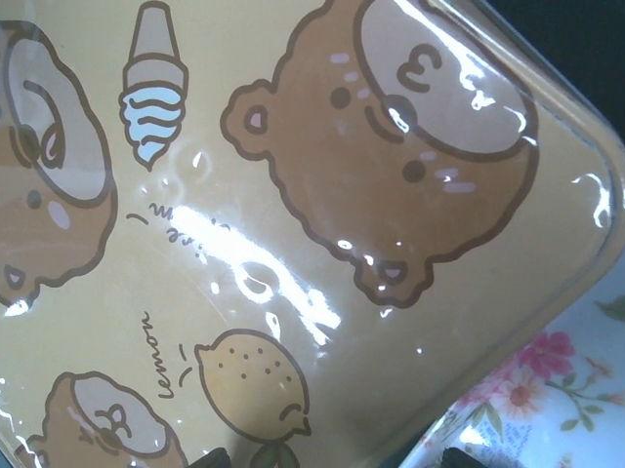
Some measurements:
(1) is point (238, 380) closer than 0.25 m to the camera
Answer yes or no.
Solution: yes
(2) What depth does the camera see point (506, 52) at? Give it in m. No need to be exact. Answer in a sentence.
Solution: The scene depth at point (506, 52) is 0.07 m.
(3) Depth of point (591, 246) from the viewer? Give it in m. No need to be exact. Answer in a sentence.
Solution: Point (591, 246) is at a depth of 0.07 m.
